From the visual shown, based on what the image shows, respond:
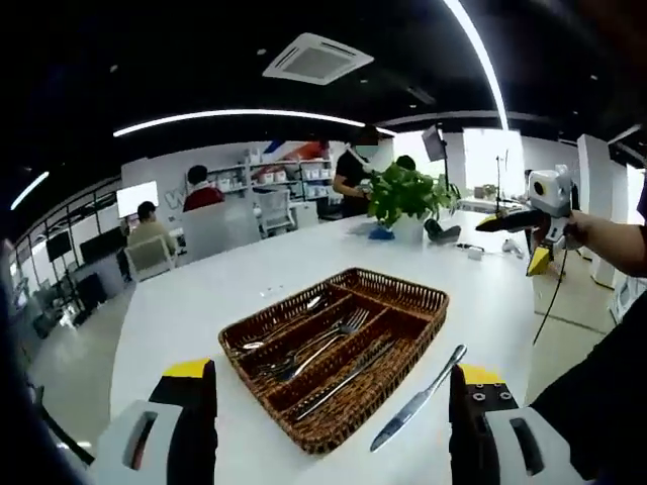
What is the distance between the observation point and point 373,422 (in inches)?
7.98

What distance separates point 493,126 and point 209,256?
510.0 centimetres

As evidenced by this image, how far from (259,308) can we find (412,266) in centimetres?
45.9

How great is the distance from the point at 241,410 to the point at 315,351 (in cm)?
15.9

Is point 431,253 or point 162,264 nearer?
point 431,253

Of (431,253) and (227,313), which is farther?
(431,253)

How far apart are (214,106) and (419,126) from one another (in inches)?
167.99

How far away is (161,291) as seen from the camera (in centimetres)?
60.2

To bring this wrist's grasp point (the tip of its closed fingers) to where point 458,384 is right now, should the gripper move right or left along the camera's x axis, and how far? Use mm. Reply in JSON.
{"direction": "right", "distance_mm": 58}

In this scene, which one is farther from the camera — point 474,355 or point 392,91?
point 392,91

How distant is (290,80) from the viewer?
7.146 ft

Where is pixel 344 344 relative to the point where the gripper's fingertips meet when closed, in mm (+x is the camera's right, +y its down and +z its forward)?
(15, 67, 164)

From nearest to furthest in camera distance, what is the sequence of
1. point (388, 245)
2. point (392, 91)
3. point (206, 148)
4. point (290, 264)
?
point (290, 264) < point (388, 245) < point (392, 91) < point (206, 148)

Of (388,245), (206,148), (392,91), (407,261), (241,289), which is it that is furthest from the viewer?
(206,148)

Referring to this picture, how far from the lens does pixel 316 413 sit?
21.9 cm

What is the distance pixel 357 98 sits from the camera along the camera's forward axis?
3089 millimetres

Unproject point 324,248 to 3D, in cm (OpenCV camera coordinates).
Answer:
(-4.9, -5.5, 89.2)

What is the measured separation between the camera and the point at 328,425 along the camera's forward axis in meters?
0.200

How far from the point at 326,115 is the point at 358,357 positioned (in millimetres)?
4599

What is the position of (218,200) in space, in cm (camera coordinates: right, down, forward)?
(-116.4, -60.5, 183.9)

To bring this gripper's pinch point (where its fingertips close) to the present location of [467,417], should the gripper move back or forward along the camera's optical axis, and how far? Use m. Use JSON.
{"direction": "back", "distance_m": 0.073}

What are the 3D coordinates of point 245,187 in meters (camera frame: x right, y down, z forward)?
(-2.021, -1.647, 4.259)

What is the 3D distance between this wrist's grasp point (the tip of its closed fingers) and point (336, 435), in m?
0.141

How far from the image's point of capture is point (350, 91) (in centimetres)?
277.1

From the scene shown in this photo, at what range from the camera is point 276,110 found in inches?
121.46

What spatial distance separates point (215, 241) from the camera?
3.447 feet

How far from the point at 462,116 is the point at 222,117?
477.5 centimetres
